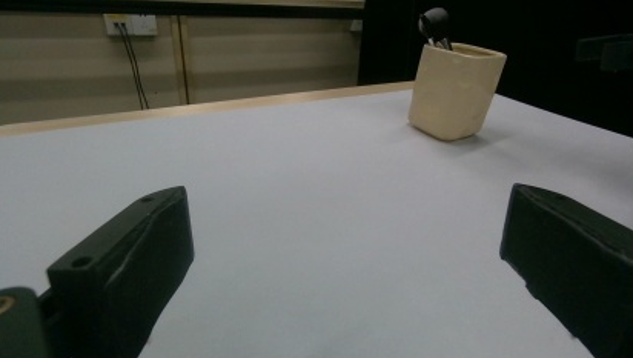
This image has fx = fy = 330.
Seen from the camera, the spot at <338, 48> lies at a depth of 181.7 centimeters.
From the lens, the spot at <386, 268> is about 23.8 centimeters away.
The distance from the camera to the spot at <269, 215> is 27.7 centimeters.
The spot at <338, 48> lies at a distance from the spot at <269, 215> of about 171.8 centimeters.
The Euclidean distance from the spot at <115, 13> to the spot at <386, 268> measures 104.2 centimeters.
